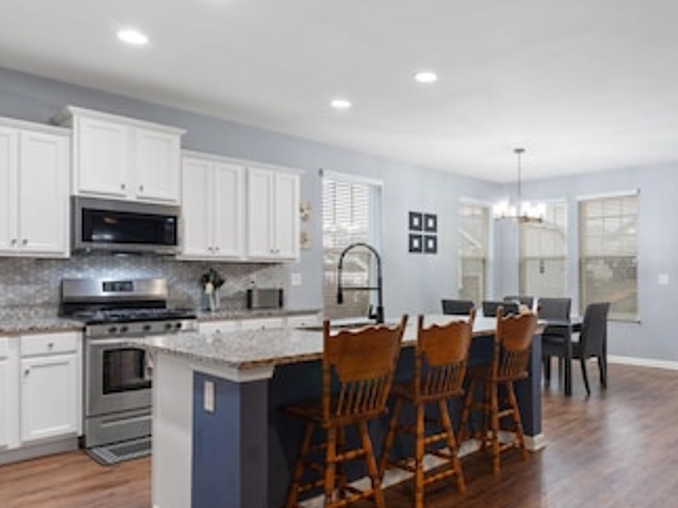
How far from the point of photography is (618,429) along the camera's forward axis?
3995 mm

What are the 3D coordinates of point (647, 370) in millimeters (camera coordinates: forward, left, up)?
(6310, -3731, -1416)

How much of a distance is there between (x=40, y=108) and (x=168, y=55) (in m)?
1.21

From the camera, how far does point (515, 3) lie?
9.66 feet

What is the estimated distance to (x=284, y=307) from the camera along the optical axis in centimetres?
580

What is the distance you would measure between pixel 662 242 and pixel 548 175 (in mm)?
1812

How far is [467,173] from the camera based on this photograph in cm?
768

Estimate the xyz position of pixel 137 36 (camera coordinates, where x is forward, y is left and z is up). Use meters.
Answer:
(3.81, 1.14, 1.28)

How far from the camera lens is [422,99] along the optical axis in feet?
15.2

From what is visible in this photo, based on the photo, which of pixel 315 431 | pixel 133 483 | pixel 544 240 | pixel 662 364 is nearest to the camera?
pixel 315 431

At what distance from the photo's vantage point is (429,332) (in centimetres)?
282

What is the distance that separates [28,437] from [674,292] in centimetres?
651

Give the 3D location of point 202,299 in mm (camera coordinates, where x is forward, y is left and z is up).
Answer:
(5383, 1130, -414)

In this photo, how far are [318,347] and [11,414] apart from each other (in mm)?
2427

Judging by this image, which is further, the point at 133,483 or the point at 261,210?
the point at 261,210

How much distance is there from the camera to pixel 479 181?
8126 mm

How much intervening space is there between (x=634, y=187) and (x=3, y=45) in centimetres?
645

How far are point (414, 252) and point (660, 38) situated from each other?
4287mm

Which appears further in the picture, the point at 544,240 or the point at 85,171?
the point at 544,240

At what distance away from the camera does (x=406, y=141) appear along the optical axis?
6069mm

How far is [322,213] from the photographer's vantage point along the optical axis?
6.25 meters

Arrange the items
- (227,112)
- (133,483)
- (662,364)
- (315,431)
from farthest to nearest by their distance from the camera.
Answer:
(662,364)
(227,112)
(133,483)
(315,431)

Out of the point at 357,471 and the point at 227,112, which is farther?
the point at 227,112
